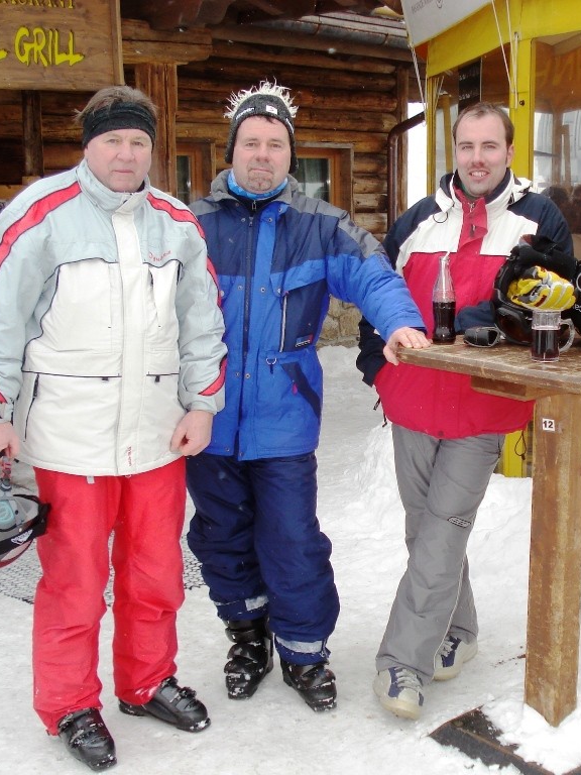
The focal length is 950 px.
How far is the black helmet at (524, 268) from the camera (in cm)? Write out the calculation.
Endpoints: (527, 242), (527, 345)
Real size ≈ 31.5 cm
Apparent size = 345 - 242 = 103 px
Depth = focal length · real size / apparent size = 950 · 31.5 / 103 = 290.5 cm
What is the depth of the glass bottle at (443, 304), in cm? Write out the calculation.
Endpoints: (444, 254), (444, 344)
Real size ≈ 29.2 cm
Apparent size = 344 - 254 = 90 px
Depth = focal length · real size / apparent size = 950 · 29.2 / 90 = 308.2 cm
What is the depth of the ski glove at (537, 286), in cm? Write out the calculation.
Endpoints: (512, 281), (573, 306)
Real size ≈ 18.9 cm
Apparent size = √((573 - 512)² + (306 - 281)²) = 66 px
Depth = focal length · real size / apparent size = 950 · 18.9 / 66 = 272.0 cm
